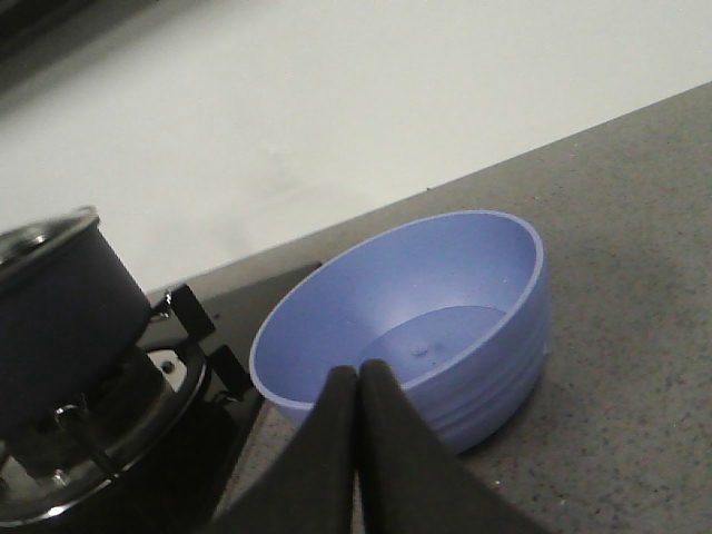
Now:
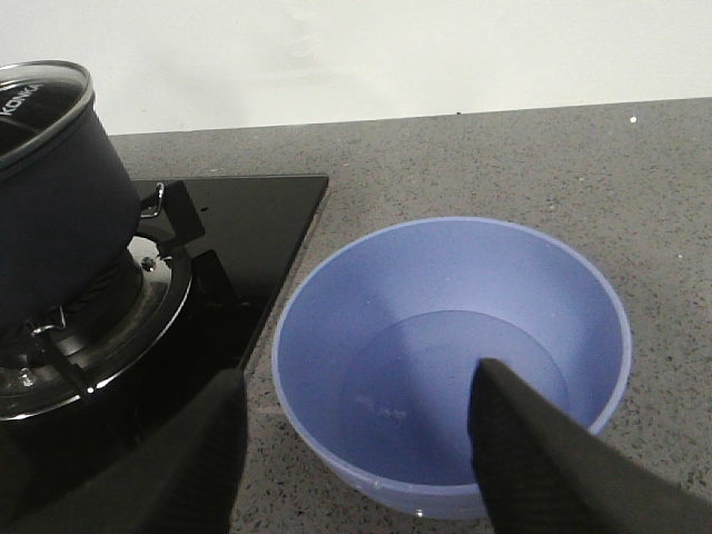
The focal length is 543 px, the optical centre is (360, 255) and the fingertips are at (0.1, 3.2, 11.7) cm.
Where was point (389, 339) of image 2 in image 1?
[375, 352]
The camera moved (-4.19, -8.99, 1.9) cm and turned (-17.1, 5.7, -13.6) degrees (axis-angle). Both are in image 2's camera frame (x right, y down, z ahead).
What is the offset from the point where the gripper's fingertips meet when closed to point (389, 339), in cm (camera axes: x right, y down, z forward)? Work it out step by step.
In image 1: (375, 352)
Lens distortion: small
With the camera's turn undone = (375, 352) rotated by (17.1, -5.7, 13.6) degrees = (317, 184)
Disparity in y = 184 − 339 = -155 px
Pixels from centre = 184 − 255 = -71 px
Depth = (focal length × move down − pixels from centre × move ahead) / disparity = (543 × (-8.99) − (-71) × 1.9) / (-155) = (-4881.57 − (-134.9)) / (-155) = -4746.67 / (-155) = 30.6 cm
Right of the camera = (x − centre x) × depth / focal length = (389 − 360) × 30.6 / 543 = 1.6 cm
Down from the camera = (y − centre y) × depth / focal length = (339 − 255) × 30.6 / 543 = 4.7 cm
From the fingertips = (right, down, depth) − fingertips = (1.6, 4.7, 30.6) − (0.1, 3.2, 11.7) = (1.5, 1.5, 18.9) cm
Between the fingers? no
